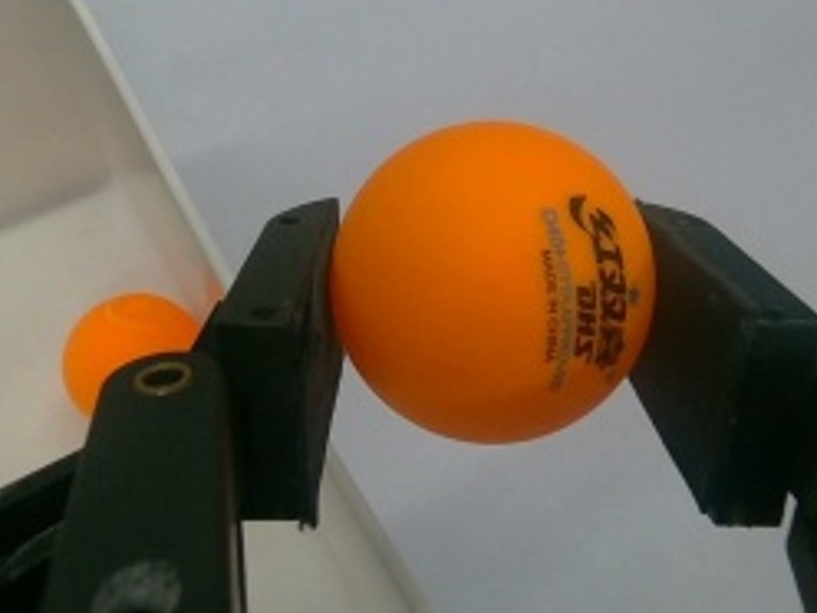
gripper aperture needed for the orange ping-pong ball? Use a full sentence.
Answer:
Edge to edge, the orange ping-pong ball spans 1.6 inches.
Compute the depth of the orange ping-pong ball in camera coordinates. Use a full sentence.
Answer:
The orange ping-pong ball sits 3.2 inches from the camera.
